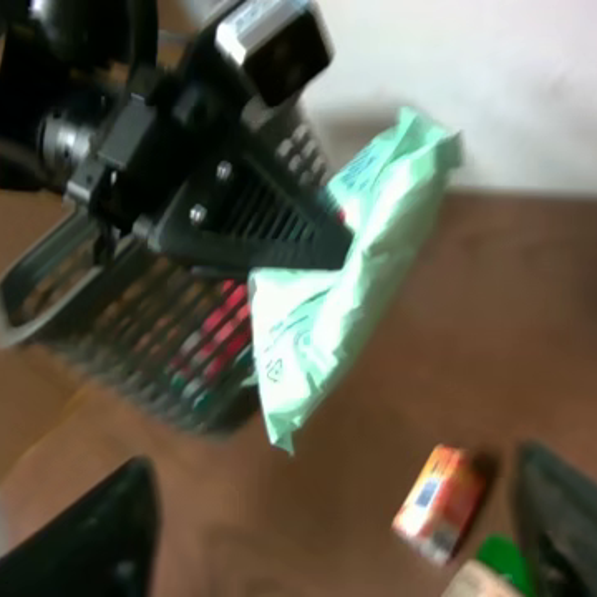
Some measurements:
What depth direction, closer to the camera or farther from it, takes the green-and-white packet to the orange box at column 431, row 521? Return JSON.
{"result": "farther"}

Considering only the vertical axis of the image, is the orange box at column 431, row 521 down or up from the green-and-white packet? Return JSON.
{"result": "down"}

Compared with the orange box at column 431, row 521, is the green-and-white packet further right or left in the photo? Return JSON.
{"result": "left"}

